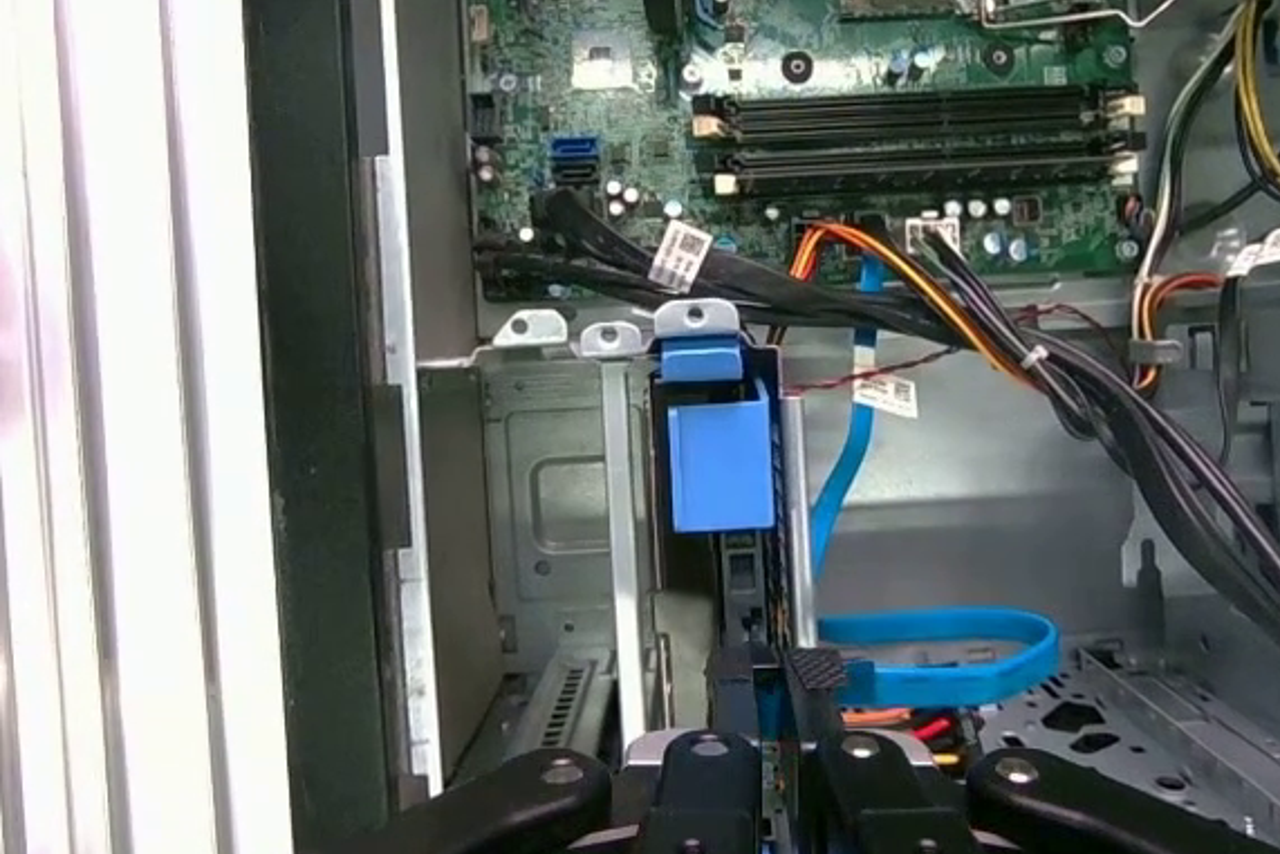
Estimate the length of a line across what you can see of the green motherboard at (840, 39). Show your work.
True size ≈ 24.4 cm
Opposite edges: (467, 39), (1128, 39)
Size in the image = 1128 - 467 = 661 px
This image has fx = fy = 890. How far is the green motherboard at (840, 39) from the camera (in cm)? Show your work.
Depth = focal length × true size / size in the image = 890 × 24.4 / 661 = 32.9 cm
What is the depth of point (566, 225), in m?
0.274
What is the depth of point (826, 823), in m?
0.112
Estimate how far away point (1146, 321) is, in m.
0.308
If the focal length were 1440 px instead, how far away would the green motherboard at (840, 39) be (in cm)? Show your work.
Depth = focal length × true size / size in the image = 1440 × 24.4 / 661 = 53.2 cm
